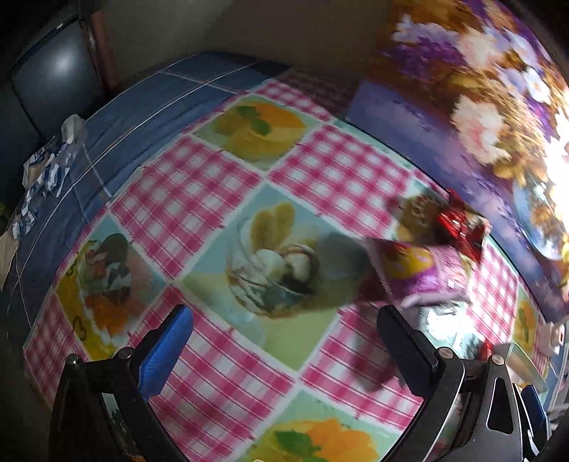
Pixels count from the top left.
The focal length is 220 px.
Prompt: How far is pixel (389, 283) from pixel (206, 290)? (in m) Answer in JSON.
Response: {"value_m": 0.137}

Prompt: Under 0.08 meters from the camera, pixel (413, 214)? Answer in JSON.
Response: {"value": false}

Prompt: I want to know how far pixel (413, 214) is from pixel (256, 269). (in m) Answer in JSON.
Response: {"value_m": 0.168}

